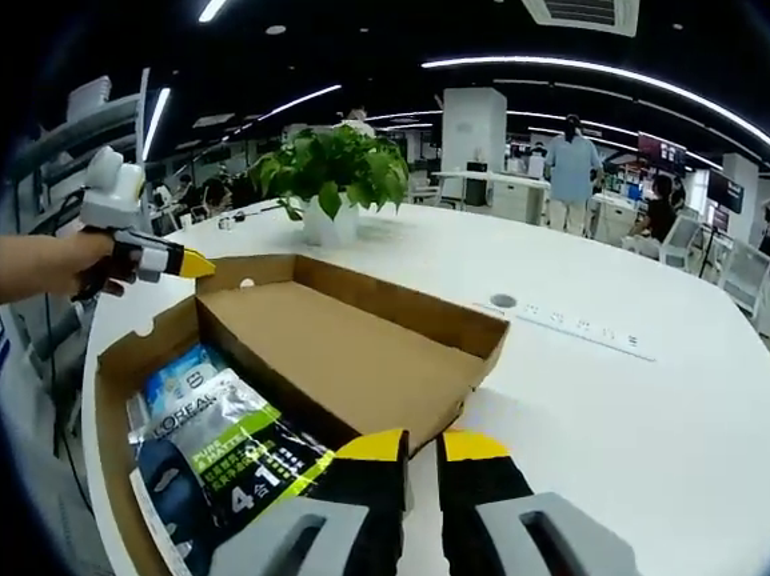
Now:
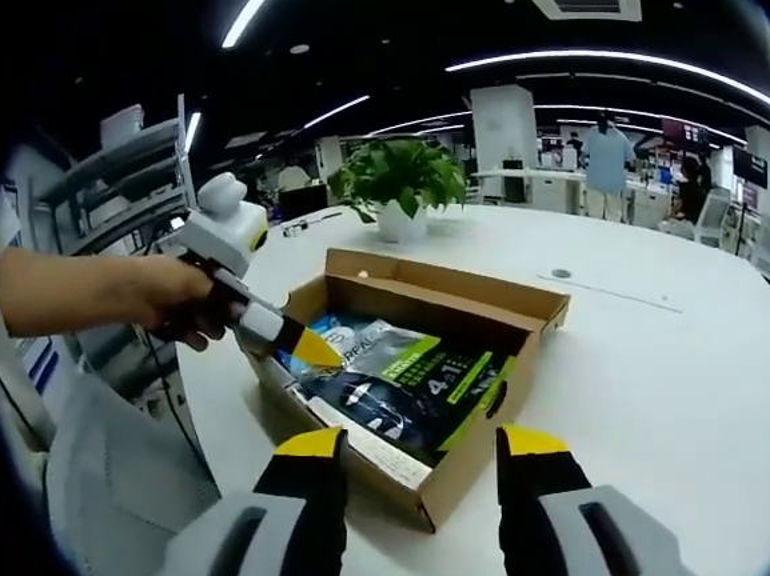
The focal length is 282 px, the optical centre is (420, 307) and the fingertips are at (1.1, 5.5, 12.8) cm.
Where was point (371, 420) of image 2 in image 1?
[168, 523]
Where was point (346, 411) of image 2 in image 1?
[154, 499]
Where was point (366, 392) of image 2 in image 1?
[172, 481]
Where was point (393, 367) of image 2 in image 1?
[207, 451]
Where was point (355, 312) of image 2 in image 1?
[223, 347]
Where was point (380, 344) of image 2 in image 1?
[212, 408]
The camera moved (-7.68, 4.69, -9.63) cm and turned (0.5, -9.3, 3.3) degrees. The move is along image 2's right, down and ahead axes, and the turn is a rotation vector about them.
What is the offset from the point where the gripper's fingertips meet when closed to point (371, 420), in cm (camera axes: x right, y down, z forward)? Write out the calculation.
Match in image 1: (168, 523)
Lens distortion: too large to triangulate
Estimated depth ≈ 18.2 cm
Right of the camera ≈ -3.4 cm
Down from the camera ≈ 7.9 cm
Offset = (right, down, depth) − fingertips = (-3.4, 7.9, 18.2) − (1.1, 5.5, 12.8) = (-4.5, 2.4, 5.4) cm
Is that point where the fingertips would close? no
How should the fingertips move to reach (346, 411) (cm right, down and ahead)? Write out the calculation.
Match in image 1: (154, 499)
Lens distortion: too large to triangulate
Estimated depth ≈ 19.2 cm
Right of the camera ≈ -5.4 cm
Down from the camera ≈ 7.6 cm
Offset = (right, down, depth) − fingertips = (-5.4, 7.6, 19.2) − (1.1, 5.5, 12.8) = (-6.5, 2.1, 6.4) cm
Is that point where the fingertips would close? no
